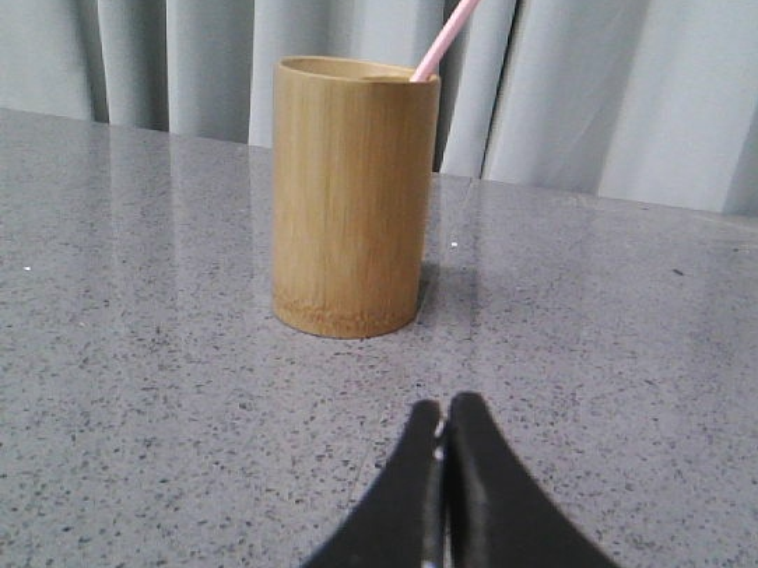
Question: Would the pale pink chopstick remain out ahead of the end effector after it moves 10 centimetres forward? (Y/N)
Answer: Y

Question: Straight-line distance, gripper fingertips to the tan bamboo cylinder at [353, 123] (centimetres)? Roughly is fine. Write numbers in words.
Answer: Twenty-one centimetres

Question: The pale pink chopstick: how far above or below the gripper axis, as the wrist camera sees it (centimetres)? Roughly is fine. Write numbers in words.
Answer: Five centimetres up

